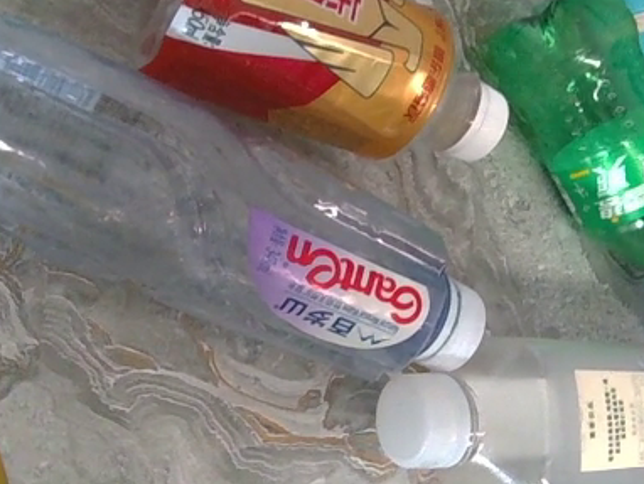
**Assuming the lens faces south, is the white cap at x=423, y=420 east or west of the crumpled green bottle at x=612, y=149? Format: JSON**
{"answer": "east"}

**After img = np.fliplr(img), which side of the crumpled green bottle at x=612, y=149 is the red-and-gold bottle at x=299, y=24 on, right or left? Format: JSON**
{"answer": "right"}

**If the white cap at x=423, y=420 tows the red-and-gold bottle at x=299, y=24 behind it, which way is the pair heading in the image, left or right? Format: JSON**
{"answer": "right"}

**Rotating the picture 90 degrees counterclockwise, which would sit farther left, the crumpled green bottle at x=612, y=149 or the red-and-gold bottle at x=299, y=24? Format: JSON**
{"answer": "the red-and-gold bottle"}

